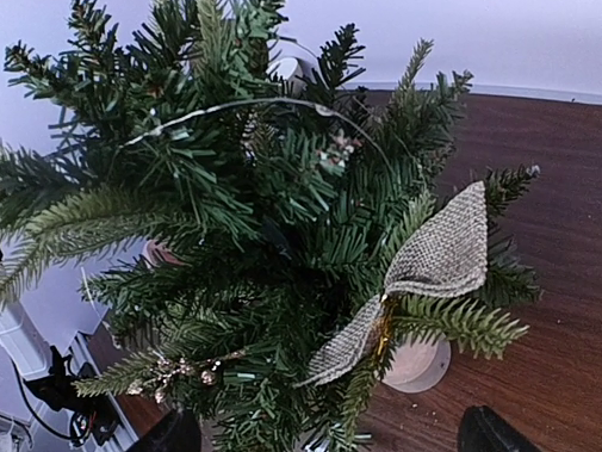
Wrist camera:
Q1. From this vantage point, how far off is the burlap bow at (436, 257), in m? Leave out the unit.
A1. 0.140

Q2. From this vantage point, how far off is pixel (358, 265), in m? Leave out the unit.
A2. 0.205

Q3. From this vantage point, how far off is pixel (457, 226), in m? Leave out the unit.
A3. 0.138

Q4. From this vantage point, how far off is pixel (545, 289), in m? Leave out the unit.
A4. 0.345

Q5. From this vantage point, how far off is pixel (115, 391), in m? Leave out the unit.
A5. 0.222

Q6. From this vantage point, how far off is pixel (410, 441), in m? Leave out the unit.
A6. 0.341

